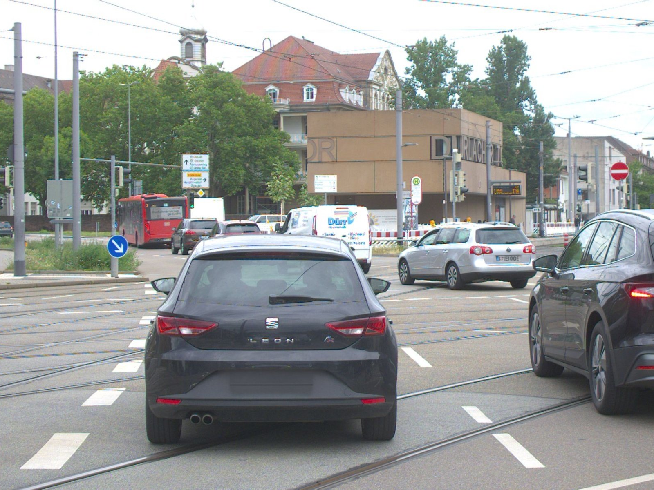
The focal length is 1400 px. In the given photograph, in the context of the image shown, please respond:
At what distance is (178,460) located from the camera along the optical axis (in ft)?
30.0

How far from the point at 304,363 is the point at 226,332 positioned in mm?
520

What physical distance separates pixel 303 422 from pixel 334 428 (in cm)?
22

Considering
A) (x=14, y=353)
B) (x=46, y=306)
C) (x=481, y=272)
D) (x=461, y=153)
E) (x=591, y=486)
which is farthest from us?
(x=461, y=153)

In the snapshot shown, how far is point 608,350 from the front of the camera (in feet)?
36.2

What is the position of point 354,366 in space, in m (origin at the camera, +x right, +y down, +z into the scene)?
(0.17, 0.75, 8.72)

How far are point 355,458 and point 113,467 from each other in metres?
1.55

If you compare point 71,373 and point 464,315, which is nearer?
point 71,373

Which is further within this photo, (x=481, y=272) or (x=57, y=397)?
(x=481, y=272)

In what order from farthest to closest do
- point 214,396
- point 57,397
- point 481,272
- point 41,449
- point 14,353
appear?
point 481,272 > point 14,353 > point 57,397 > point 41,449 > point 214,396

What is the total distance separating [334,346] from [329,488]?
95 cm

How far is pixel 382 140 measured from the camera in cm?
7987

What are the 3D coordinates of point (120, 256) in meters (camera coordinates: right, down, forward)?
(-6.57, 0.36, 44.63)

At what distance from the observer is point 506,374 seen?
551 inches

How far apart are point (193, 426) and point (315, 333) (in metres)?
1.07

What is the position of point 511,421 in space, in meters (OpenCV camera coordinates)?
(1.42, 1.35, 10.79)

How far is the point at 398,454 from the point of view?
30.2 feet

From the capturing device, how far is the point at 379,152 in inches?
3146

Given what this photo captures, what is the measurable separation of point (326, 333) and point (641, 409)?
2.88 meters

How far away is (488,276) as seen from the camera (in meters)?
30.2

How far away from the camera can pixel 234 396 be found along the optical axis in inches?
342

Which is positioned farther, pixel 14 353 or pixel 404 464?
pixel 14 353

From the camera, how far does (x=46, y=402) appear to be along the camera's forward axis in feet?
39.2
